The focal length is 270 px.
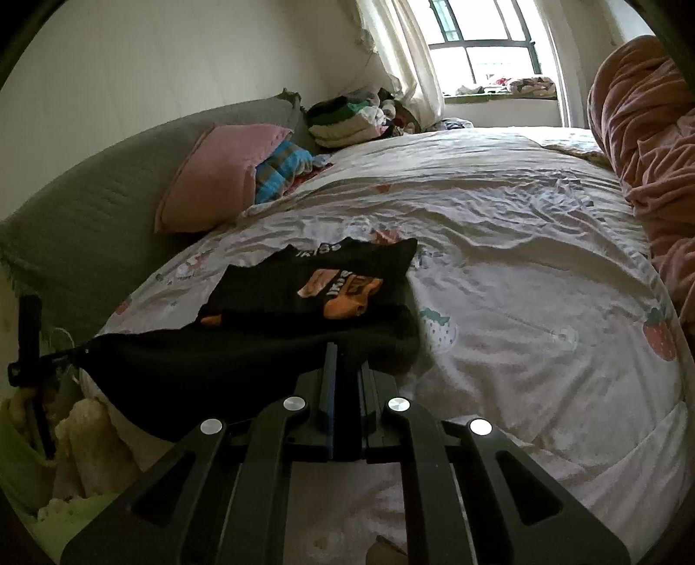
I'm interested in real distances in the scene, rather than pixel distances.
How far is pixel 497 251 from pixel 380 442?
360 mm

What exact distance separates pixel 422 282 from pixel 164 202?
1037mm

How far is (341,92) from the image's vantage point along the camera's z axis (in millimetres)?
2272

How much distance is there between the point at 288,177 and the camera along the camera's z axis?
978 mm

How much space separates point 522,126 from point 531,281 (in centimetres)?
271.9

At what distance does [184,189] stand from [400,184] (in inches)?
31.42

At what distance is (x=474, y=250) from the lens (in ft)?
1.199

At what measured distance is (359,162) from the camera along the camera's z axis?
46.11 inches

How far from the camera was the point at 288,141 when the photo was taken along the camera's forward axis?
1.079 meters

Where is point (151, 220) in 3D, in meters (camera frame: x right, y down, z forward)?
(-0.768, -0.260, 0.829)

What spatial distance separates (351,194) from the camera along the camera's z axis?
711mm

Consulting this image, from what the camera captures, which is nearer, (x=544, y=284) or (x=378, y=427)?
(x=378, y=427)

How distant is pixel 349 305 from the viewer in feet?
1.090

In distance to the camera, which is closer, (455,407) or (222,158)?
(455,407)

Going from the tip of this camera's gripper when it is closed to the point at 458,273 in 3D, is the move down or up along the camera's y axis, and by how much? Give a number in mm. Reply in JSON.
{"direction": "up", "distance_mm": 54}

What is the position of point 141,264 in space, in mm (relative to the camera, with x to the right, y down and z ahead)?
(-766, -82, 786)

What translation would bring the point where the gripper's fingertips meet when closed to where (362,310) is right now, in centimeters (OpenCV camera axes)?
(2.0, -0.7, 19.6)

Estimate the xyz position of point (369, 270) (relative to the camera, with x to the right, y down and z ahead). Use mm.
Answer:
(35, -24, 397)

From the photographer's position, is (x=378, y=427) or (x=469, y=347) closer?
(x=378, y=427)

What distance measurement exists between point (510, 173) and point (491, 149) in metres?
0.394

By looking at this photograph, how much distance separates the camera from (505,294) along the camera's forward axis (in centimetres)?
28.0

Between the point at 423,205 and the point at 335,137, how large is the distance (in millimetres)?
1531

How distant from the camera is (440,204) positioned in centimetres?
52.5

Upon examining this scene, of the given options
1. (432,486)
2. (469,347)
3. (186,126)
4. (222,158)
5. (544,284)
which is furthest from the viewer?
(186,126)

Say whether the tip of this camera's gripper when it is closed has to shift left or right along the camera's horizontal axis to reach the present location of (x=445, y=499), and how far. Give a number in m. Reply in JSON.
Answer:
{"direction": "right", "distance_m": 0.020}

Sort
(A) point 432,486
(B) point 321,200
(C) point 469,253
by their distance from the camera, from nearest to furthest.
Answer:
(A) point 432,486 < (C) point 469,253 < (B) point 321,200

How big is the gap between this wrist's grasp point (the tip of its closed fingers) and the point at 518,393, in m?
0.161
